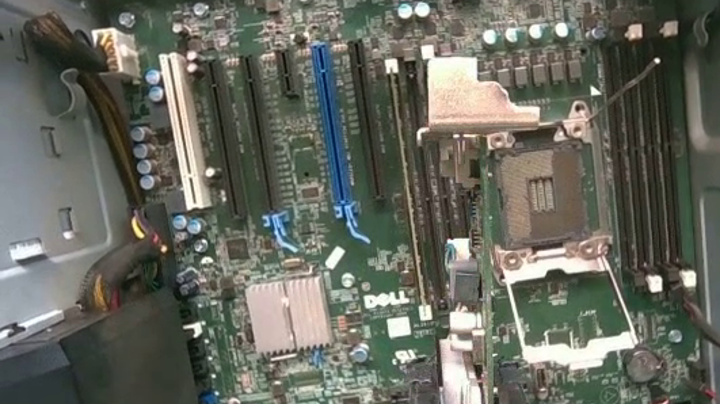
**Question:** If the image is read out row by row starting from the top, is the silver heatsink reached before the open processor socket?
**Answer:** No.

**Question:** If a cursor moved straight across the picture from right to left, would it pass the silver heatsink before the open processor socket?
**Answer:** No.

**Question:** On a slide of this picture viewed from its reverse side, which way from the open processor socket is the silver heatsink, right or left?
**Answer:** Right.

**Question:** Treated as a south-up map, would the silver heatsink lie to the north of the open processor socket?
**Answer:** Yes.

